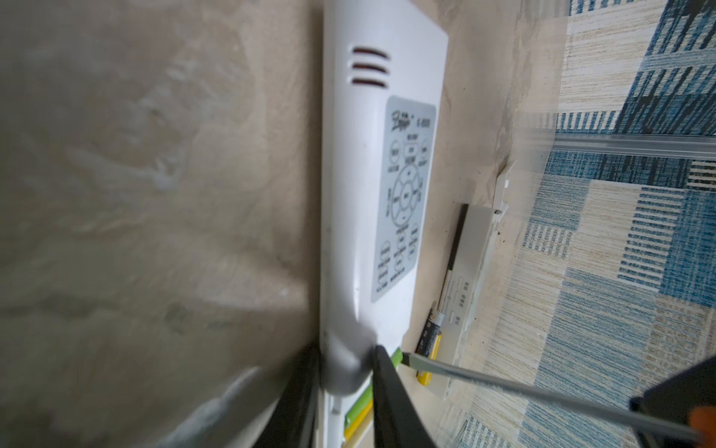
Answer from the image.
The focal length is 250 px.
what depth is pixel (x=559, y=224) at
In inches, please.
25.0 inches from the camera.
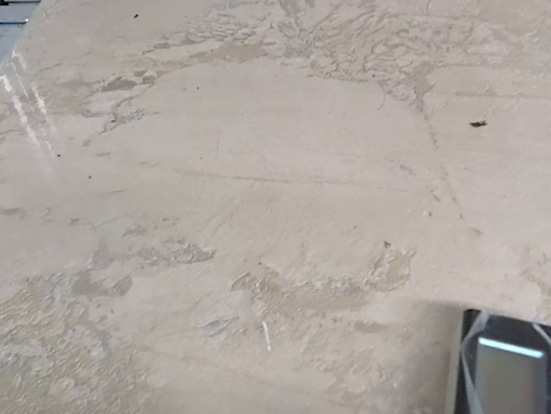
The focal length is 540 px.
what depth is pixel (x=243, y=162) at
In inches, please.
10.4 inches from the camera.
